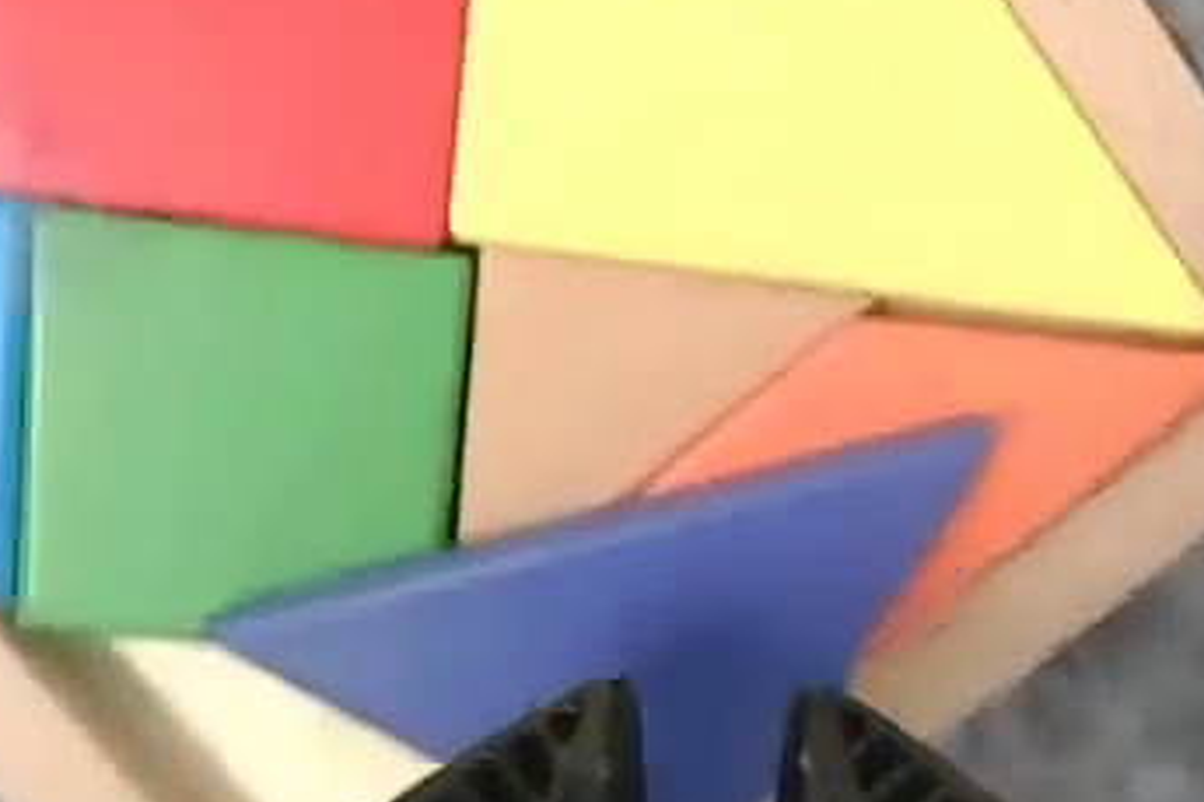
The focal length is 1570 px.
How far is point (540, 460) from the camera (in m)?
0.140
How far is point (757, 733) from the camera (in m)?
0.145
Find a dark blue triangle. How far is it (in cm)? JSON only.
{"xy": [726, 597], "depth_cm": 14.1}
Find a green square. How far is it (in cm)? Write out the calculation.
Position in the image: (246, 393)
Edge pixels: (29, 418), (456, 442)
Apparent size = sqrt((456 - 29)**2 + (442 - 418)**2) = 428 px
True size ~ 3.6 cm
Depth = focal length * true size / apparent size = 1570 * 3.6 / 428 = 13.2 cm
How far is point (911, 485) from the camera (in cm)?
13.9
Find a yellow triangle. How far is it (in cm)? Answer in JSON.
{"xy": [750, 64], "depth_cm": 13.5}
